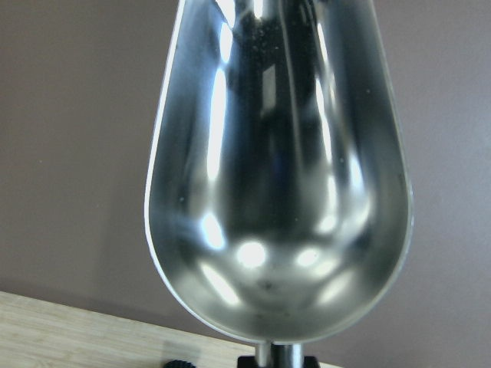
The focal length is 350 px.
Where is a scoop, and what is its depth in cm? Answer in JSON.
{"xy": [278, 218], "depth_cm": 14.7}
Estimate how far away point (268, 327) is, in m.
0.117
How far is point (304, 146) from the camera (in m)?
0.149
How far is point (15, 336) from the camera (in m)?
0.283
